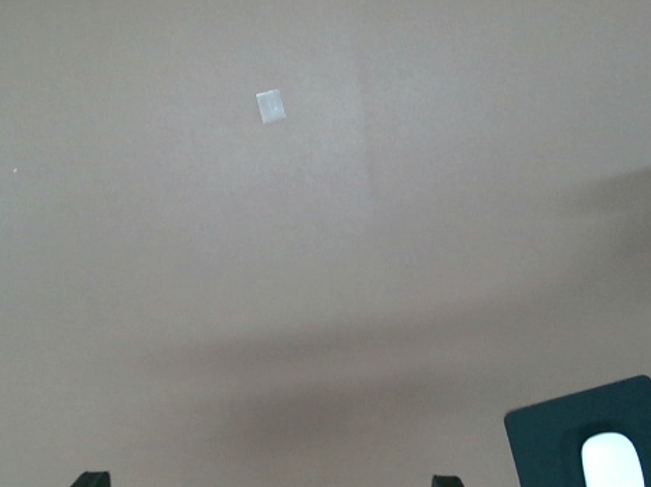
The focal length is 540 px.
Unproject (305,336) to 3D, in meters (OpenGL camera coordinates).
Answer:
(-0.021, -0.101, -0.579)

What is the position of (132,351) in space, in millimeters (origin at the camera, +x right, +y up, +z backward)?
(-212, -119, -580)

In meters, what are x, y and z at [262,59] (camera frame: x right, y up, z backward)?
(-0.064, 0.184, -0.557)

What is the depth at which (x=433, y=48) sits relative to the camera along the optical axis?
1.825 ft

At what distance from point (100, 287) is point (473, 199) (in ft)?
1.33

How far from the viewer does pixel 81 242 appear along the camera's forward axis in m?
0.57

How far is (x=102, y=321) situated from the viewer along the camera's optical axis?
57.7 centimetres

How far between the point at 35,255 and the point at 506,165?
0.51 m

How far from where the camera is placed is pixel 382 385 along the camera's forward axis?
583 millimetres

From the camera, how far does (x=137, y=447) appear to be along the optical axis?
58.8 centimetres

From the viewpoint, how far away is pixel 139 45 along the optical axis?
1.821ft

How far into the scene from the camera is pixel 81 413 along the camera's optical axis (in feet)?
1.92

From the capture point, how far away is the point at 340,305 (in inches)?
22.69

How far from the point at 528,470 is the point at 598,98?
0.40 meters

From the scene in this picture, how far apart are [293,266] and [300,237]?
0.03 meters

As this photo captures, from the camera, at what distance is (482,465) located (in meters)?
0.59

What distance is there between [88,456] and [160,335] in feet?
0.55

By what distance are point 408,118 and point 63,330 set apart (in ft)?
1.42
